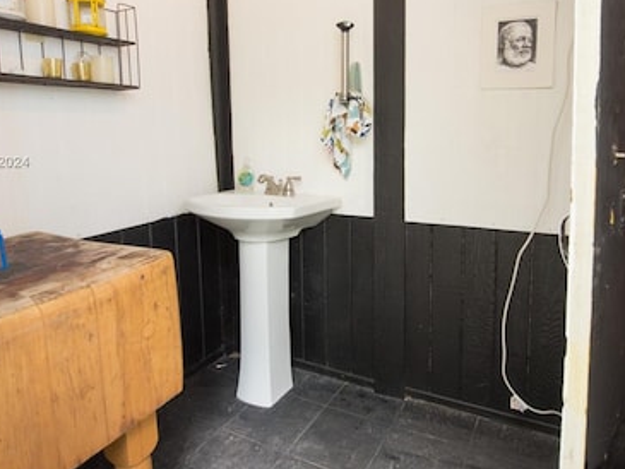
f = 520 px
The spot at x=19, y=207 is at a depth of 1.5 metres.
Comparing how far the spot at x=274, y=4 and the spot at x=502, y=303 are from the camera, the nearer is the spot at x=502, y=303.
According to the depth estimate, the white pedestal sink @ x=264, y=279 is 1.9 metres from the camera.
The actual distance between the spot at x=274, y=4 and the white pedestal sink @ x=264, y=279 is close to 1.1 metres.
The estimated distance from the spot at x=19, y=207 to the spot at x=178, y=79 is 0.7 metres.
